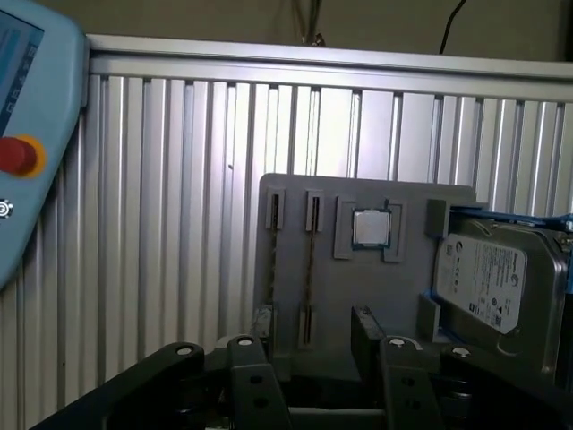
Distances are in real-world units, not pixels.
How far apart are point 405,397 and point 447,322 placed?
0.257 m

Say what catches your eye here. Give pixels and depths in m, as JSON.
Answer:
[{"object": "teach pendant", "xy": [27, 134], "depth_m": 0.302}, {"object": "grey parts holder", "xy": [394, 296], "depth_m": 0.343}, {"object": "thin dark strip", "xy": [309, 270], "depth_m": 0.338}]

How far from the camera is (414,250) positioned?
1.113ft

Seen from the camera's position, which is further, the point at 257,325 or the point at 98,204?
the point at 98,204

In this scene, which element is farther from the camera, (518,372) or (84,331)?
(84,331)

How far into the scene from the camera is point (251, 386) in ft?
0.282

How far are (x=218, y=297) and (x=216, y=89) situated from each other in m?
0.201

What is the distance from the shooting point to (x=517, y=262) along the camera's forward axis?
0.739ft

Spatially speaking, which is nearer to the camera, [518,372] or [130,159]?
[518,372]

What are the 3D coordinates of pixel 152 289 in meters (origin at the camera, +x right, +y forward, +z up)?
(-0.132, 0.347, -0.069)

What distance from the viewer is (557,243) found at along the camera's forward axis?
0.199 metres

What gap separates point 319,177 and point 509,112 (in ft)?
0.642

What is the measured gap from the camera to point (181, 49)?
1.070 ft

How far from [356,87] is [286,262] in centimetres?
18.0

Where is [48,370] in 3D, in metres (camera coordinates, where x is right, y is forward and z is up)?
(-0.240, 0.352, -0.152)

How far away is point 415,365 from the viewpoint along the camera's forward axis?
95 millimetres

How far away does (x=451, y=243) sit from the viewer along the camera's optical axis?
0.307 metres

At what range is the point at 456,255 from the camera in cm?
29.8
